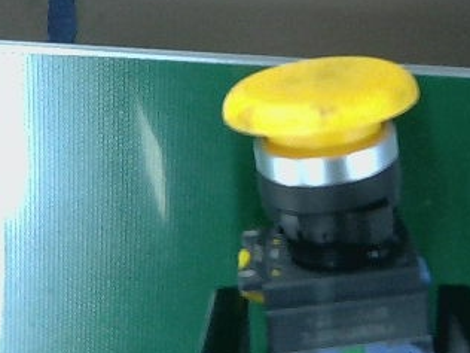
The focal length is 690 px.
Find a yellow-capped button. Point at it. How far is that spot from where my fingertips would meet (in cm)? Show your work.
Where the fingertips would meet: at (339, 325), depth: about 16.0 cm
Yellow-capped button: at (313, 106), depth: about 12.6 cm
Forward = object depth - fingertip depth = 12.6 - 16.0 = -3.4 cm
Right of the fingertips: about -0.7 cm
Down from the fingertips: about -5.2 cm
Distance = sqrt(forward^2 + right^2 + down^2) = sqrt((-3.4)^2 + (-0.7)^2 + (-5.2)^2) = 6.3 cm
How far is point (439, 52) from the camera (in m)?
0.233
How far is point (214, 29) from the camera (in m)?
0.231
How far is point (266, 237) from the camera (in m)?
0.143
